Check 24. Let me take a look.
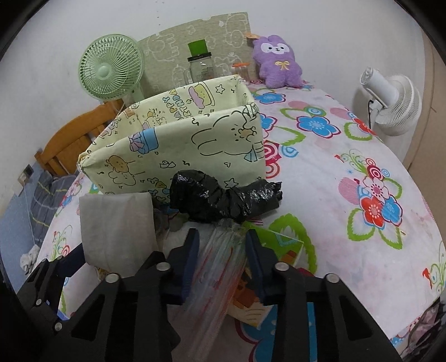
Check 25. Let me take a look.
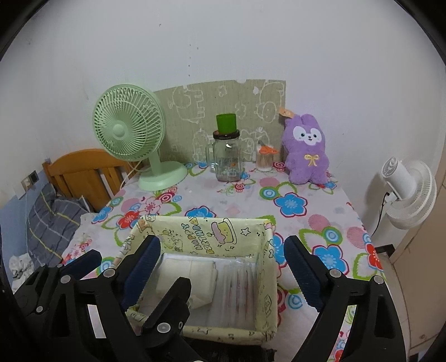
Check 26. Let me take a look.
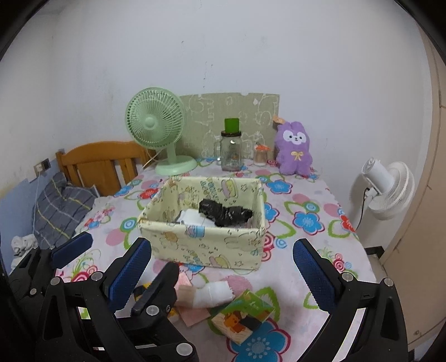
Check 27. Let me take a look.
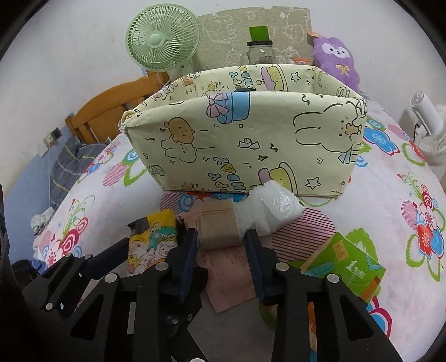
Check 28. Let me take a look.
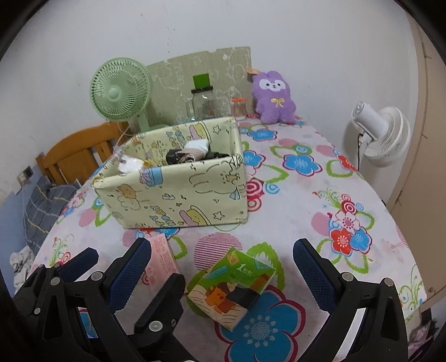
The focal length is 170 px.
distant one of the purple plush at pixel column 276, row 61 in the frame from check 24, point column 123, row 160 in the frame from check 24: purple plush at pixel column 276, row 61 in the frame from check 24
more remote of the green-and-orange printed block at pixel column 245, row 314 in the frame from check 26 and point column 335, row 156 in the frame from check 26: point column 335, row 156 in the frame from check 26
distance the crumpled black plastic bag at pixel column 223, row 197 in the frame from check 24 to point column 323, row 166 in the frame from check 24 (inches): 6
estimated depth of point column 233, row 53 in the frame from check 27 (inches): 18
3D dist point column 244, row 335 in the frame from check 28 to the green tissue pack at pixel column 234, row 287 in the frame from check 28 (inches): 2
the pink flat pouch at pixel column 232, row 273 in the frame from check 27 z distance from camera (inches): 4
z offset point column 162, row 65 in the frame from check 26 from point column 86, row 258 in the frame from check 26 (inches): 11
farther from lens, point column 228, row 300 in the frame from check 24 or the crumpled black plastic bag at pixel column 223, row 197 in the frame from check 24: crumpled black plastic bag at pixel column 223, row 197 in the frame from check 24
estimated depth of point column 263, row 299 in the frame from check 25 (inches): 6
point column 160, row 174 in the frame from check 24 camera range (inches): 6
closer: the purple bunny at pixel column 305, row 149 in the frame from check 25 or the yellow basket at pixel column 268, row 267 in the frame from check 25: yellow basket
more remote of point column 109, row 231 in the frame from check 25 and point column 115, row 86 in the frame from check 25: point column 109, row 231 in the frame from check 25
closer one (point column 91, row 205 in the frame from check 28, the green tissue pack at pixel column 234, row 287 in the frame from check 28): green tissue pack at pixel column 234, row 287 in the frame from check 28
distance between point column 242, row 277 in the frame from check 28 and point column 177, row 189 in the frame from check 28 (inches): 4
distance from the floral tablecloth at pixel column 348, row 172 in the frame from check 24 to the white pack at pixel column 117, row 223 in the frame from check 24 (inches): 10
